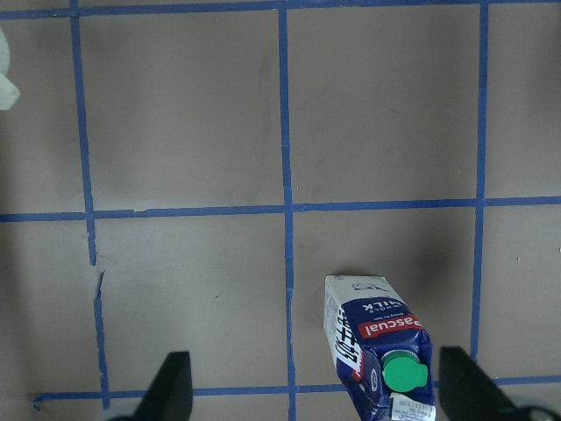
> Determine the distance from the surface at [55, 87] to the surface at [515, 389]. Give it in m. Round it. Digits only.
0.70
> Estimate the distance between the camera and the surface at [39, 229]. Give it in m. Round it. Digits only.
0.50
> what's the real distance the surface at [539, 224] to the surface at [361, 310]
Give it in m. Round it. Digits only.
0.29
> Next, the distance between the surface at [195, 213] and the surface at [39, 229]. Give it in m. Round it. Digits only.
0.19
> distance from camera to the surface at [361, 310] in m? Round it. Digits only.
0.39
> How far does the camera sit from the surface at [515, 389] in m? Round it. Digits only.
0.54
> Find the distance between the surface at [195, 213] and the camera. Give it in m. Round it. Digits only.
0.50
